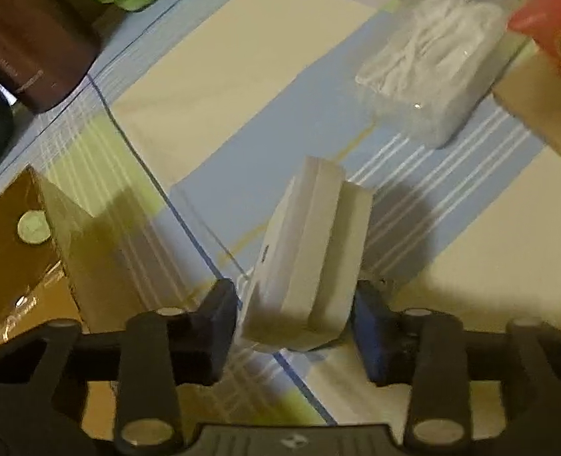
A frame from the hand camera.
### In terms of distance to the camera, which is greater: point <224, 273> or point <292, 379>?
point <224, 273>

### In terms of distance to the camera, which is greater: point <344, 8> or point <387, 146>?
point <344, 8>

### In terms of distance to the camera, which is greater: point <514, 365> or point <256, 90>?
point <256, 90>

### Distance of point <52, 34> from the lens, in cm? Just the number.
41.5

### dist point <344, 8> to point <52, 34>, in cm? Just the number.
29.1

### Between point <292, 379> and point <387, 146>, what's the distance, in cm? Just the number.
11.3

